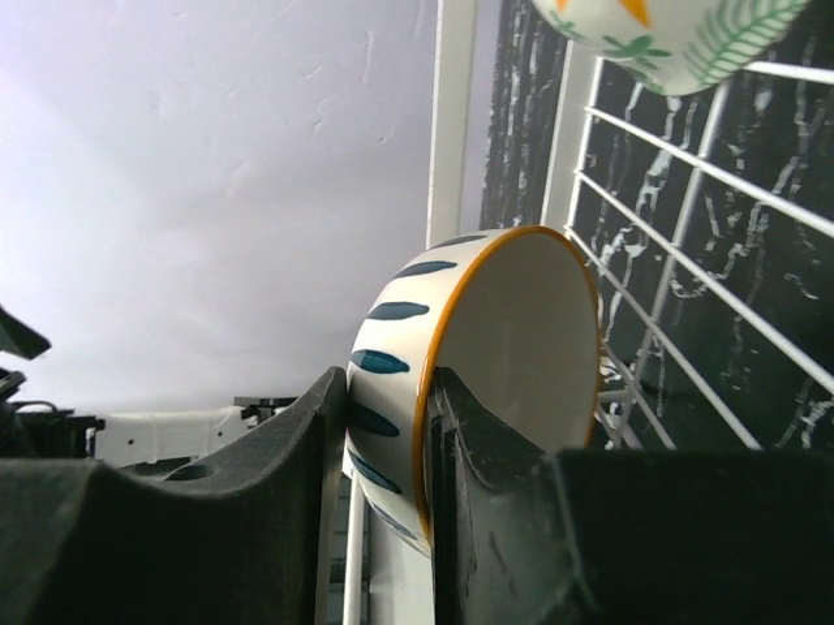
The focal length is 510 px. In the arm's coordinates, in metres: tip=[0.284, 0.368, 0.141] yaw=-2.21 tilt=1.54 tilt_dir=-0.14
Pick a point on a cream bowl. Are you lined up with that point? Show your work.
Cream bowl: at (493, 305)
Spot straight below the gripper: (795, 376)
Offset right in the picture ≈ -0.030 m
Offset up in the picture ≈ 0.029 m
Picture right, in the arm's axes = (cos(yaw), sin(yaw)) = (cos(-2.21), sin(-2.21)) = (-0.597, -0.803)
Picture up, in the arm's axes = (-sin(yaw), cos(yaw)) = (0.803, -0.597)
Move = offset right × picture right + offset up × picture up = -0.030 × (-0.597, -0.803) + 0.029 × (0.803, -0.597) = (0.041, 0.007) m
Goal = tip + move = (0.284, 0.368) + (0.041, 0.007) = (0.325, 0.375) m
Distance to move = √(0.041² + 0.007²) = 0.042 m
Lined up (within 0.02 m)? 0.042 ≥ 0.02, so no
